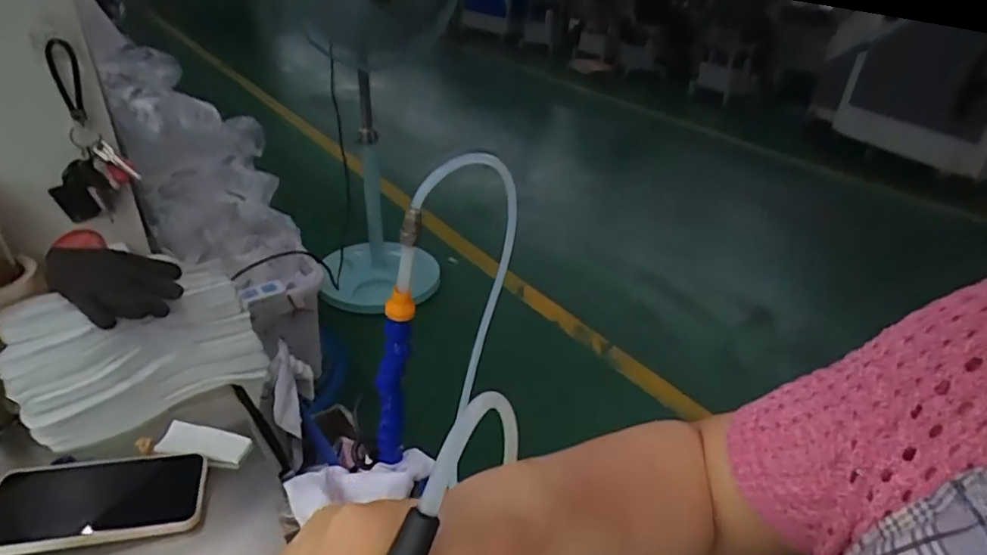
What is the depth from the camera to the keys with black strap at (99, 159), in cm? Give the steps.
Edges: (46, 42), (124, 187)
Physical span parallel to the image plane ≈ 18.1 cm
Span in the image = √((124 − 46)² + (187 − 42)²) = 165 px
Focal length ≈ 580 px
Depth = focal length × physical span ÷ span in the image = 580 × 18.1 ÷ 165 = 63.6 cm
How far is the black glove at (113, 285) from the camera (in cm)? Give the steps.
Edges: (44, 259), (169, 310)
Physical span parallel to the image plane ≈ 13.7 cm
Span in the image = √((169 − 44)² + (310 − 259)²) = 135 px
Depth = focal length × physical span ÷ span in the image = 580 × 13.7 ÷ 135 = 58.9 cm
